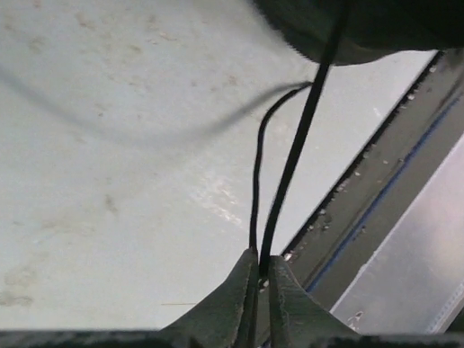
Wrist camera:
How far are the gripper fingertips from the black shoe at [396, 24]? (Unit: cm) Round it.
12
